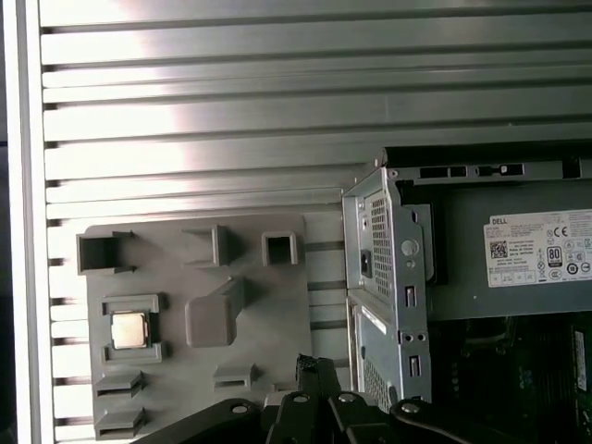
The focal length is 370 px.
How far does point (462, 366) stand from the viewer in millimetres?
351

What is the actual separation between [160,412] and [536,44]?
1.775 feet

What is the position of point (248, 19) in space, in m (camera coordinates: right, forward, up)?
(-0.050, 0.377, 0.215)

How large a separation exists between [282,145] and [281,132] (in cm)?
1.4

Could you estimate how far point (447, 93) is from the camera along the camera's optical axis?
38.0 cm

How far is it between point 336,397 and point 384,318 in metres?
0.125

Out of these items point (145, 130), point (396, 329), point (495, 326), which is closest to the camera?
point (396, 329)

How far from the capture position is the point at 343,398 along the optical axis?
0.364ft

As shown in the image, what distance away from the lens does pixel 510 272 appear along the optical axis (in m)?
0.217

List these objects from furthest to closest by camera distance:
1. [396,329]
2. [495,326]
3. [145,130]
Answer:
[145,130] > [495,326] > [396,329]

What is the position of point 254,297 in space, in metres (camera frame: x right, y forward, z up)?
(-0.041, 0.363, -0.070)

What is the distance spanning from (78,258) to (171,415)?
176 mm

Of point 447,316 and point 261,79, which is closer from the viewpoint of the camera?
point 447,316

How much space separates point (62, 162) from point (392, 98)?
0.346m

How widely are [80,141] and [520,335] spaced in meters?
0.483

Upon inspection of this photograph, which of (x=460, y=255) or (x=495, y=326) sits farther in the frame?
(x=495, y=326)

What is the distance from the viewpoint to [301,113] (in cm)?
37.6

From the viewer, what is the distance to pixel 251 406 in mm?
103

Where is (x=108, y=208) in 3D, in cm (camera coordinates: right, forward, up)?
(-19.1, 36.9, 1.8)

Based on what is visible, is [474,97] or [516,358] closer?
[516,358]

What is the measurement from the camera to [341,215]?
374 mm

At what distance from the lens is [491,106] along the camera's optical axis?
1.248 ft

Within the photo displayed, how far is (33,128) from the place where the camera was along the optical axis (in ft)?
1.214
